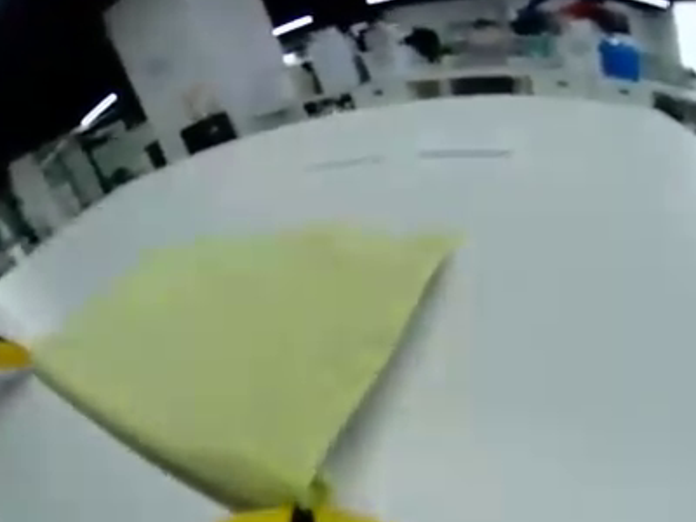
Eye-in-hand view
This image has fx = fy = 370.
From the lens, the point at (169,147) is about 298 cm away.
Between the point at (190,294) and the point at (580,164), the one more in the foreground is the point at (190,294).
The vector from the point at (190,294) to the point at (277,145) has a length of 69 cm.
